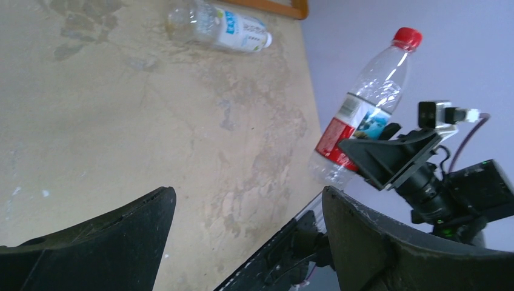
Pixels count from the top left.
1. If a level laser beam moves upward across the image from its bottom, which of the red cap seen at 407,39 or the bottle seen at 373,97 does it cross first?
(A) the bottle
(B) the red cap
A
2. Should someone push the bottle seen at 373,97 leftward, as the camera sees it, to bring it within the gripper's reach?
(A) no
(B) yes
B
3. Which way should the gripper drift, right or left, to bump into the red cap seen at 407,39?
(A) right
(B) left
A
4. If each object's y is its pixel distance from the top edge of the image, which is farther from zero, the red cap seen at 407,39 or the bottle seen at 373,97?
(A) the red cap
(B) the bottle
B
